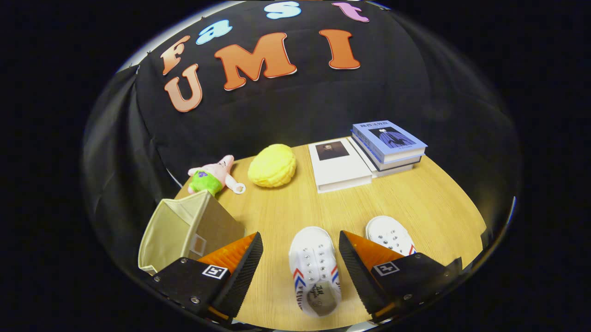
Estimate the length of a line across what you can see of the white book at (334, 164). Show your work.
True size: about 16.9 cm
Opposite edges: (312, 169), (362, 159)
Size in the image = sqrt((362 - 312)^2 + (169 - 159)^2) = 51 px
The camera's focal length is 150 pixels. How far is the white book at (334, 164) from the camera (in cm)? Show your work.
Depth = focal length * true size / size in the image = 150 * 16.9 / 51 = 49.7 cm
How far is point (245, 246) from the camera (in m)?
0.109
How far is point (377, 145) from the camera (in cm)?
39.4
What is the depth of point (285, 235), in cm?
33.4
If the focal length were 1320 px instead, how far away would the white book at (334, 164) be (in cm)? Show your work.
Depth = focal length * true size / size in the image = 1320 * 16.9 / 51 = 437.4 cm
